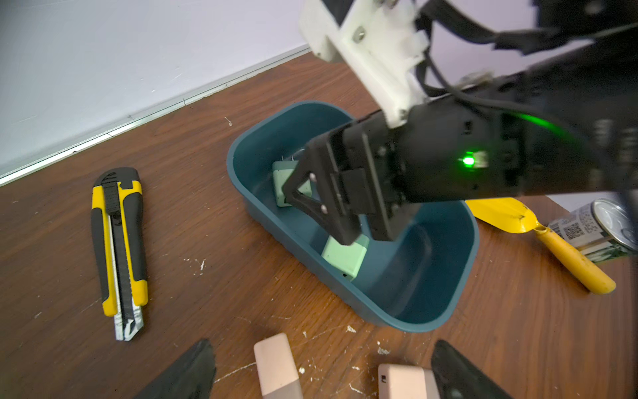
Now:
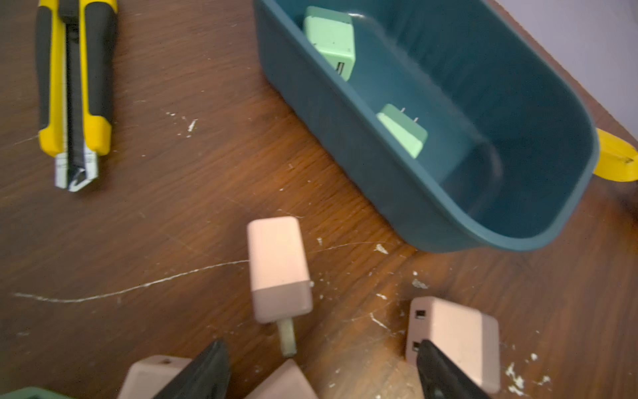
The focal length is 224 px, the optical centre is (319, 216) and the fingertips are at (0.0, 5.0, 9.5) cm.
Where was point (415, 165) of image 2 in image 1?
[352, 288]
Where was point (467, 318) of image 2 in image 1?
[414, 376]
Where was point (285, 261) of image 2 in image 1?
[281, 369]
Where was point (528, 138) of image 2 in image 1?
[440, 223]
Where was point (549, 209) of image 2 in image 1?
[451, 288]
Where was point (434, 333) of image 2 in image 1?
[391, 393]
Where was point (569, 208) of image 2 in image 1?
[459, 289]
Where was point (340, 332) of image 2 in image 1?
out of view
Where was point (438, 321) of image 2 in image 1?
[393, 384]
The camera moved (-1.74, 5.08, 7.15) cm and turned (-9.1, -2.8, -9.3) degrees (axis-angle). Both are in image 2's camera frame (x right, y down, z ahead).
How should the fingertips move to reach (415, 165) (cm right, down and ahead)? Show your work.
Same point in image 1: (352, 288)
Lens distortion: small, but non-square pixels can throw off triangulation
Depth by eye: about 11.0 cm
Right of the camera = (x - centre x) * depth / focal length = (415 - 319) * 11.0 / 224 = 4.7 cm
Down from the camera = (y - centre y) * depth / focal length = (165 - 216) * 11.0 / 224 = -2.5 cm
Offset = (right, down, depth) - fingertips = (4.7, -2.5, 11.0) - (0.0, 5.0, 9.5) = (4.7, -7.5, 1.5) cm
Between the fingers? no
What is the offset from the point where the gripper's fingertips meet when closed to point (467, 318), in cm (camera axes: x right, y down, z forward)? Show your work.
Same point in image 1: (414, 376)
Lens distortion: small
With the camera's turn undone = (414, 376) rotated by (9.1, 2.8, 9.3) degrees = (395, 342)
Shift in x = 395 - 467 = -72 px
Pixels from centre = 395 - 319 = 76 px
Depth = (focal length * move right - pixels from centre * move ahead) / shift = (224 * (-1.74) - 76 * 7.15) / (-72) = (-389.76 - 543.4) / (-72) = -933.16 / (-72) = 13.0 cm
Right of the camera: about 8.6 cm
Down from the camera: about 5.5 cm
Offset = (right, down, depth) - fingertips = (8.6, 5.5, 13.0) - (0.0, 5.0, 9.5) = (8.6, 0.5, 3.5) cm
Between the fingers? no
